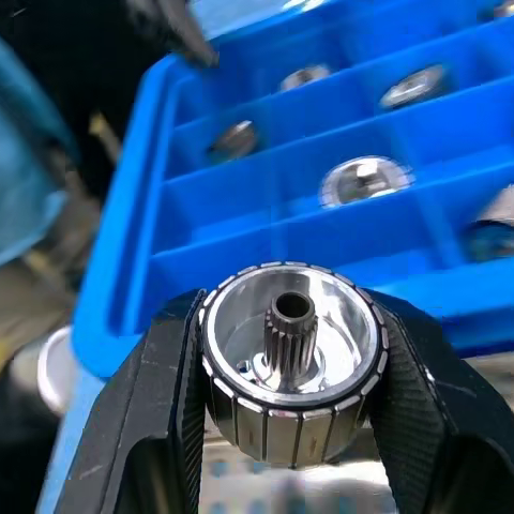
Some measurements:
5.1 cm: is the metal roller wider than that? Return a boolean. False
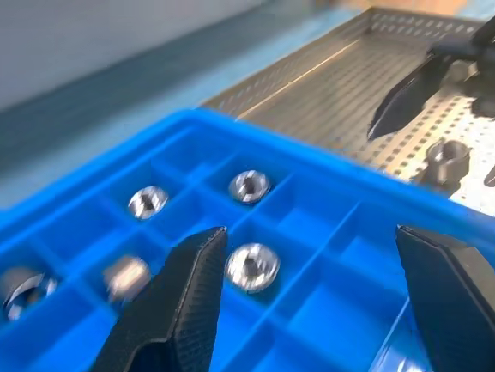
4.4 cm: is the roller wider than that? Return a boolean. False
